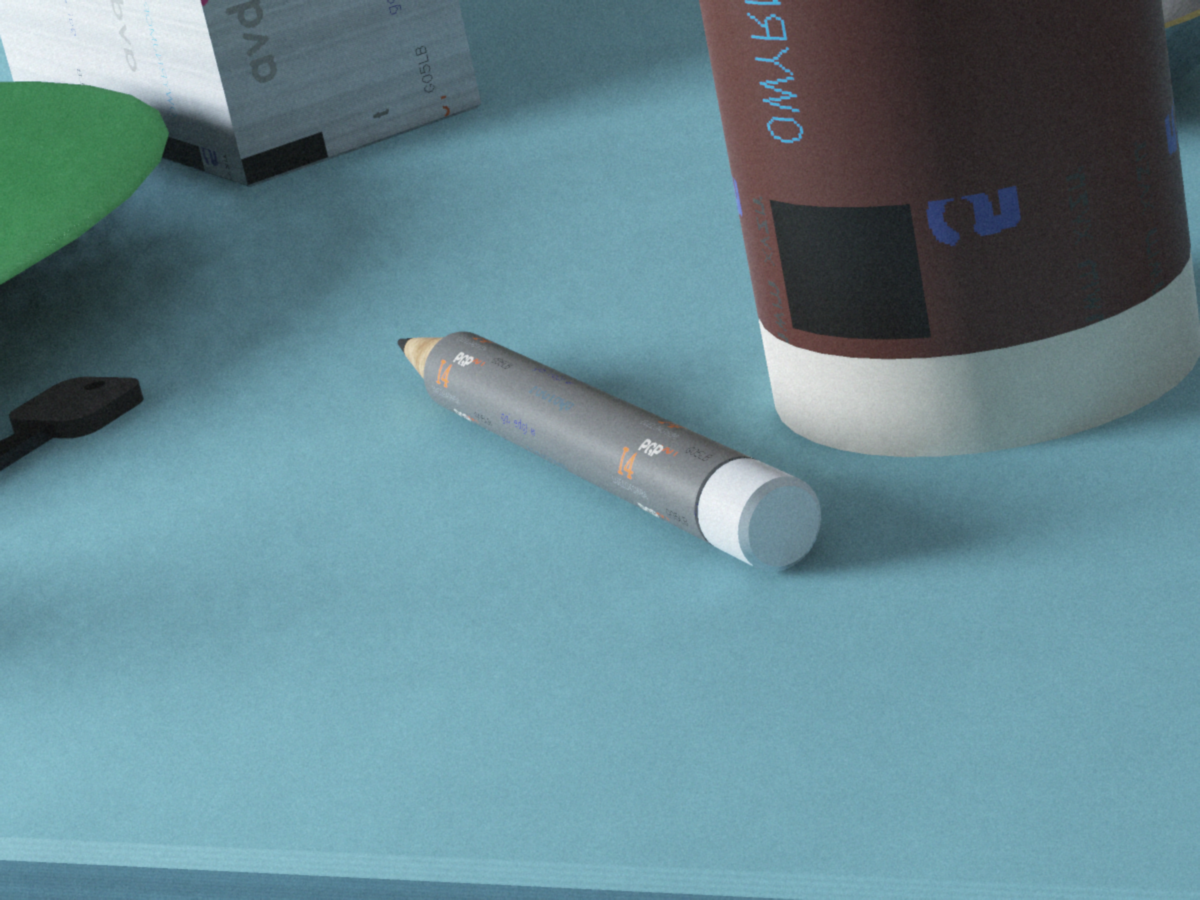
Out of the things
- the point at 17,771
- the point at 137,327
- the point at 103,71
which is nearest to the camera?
the point at 17,771

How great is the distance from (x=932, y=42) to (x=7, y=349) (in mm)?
227

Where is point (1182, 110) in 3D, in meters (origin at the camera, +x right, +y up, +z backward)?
(0.110, 0.064, -0.499)

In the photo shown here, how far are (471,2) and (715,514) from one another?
15.74 inches

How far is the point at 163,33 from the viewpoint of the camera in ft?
1.944

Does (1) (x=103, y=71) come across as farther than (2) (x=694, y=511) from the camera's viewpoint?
Yes

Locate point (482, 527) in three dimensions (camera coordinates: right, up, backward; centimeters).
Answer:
(-1.7, -1.1, -38.0)

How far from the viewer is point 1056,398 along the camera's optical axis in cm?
36.6

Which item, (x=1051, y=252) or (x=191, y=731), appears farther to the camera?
(x=1051, y=252)

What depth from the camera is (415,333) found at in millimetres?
467

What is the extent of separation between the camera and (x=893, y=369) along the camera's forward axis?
0.368 meters

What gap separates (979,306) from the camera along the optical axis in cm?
36.1

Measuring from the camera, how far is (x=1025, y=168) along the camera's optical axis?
35.4cm

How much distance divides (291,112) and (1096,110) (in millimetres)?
267

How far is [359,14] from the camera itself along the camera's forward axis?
58.8cm

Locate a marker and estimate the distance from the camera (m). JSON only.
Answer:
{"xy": [623, 449], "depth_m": 0.367}

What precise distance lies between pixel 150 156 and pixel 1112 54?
23.6 cm

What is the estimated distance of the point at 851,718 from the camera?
12.04 inches
